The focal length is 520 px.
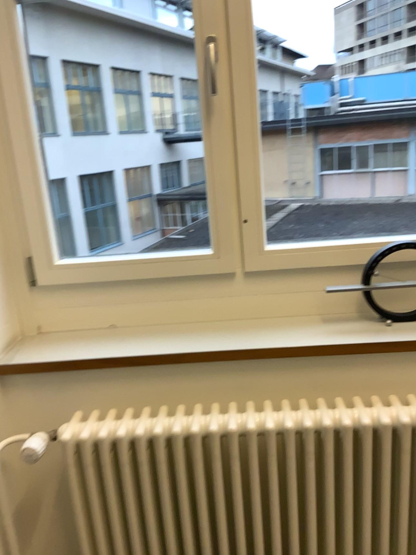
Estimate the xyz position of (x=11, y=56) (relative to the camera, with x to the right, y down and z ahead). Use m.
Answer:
(-0.53, -0.59, 1.38)

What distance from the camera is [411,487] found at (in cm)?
131

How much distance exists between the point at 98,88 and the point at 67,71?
0.83 ft

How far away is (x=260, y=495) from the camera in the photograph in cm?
147

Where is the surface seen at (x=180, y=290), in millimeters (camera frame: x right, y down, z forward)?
(-82, 39, 1552)

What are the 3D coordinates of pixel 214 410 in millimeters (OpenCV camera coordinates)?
(17, 349, 1350)

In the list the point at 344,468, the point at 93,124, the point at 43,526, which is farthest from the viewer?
the point at 93,124

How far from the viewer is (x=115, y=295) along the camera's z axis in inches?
61.5

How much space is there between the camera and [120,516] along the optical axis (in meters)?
1.36

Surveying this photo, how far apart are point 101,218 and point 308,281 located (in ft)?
9.54

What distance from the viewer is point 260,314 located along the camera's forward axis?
60.9 inches

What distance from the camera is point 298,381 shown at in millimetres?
1396

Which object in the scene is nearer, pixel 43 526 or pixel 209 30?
pixel 209 30

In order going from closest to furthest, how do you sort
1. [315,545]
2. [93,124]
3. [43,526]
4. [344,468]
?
[344,468] < [315,545] < [43,526] < [93,124]

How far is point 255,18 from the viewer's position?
1.34 meters

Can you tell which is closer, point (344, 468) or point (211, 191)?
point (344, 468)

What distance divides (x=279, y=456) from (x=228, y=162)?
2.61ft

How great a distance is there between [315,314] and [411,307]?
0.28 metres

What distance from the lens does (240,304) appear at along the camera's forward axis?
155 cm

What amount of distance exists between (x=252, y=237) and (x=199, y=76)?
46 cm

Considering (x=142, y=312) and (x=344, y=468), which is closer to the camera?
(x=344, y=468)

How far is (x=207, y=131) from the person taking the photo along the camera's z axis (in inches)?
55.0

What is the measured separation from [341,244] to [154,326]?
60 cm
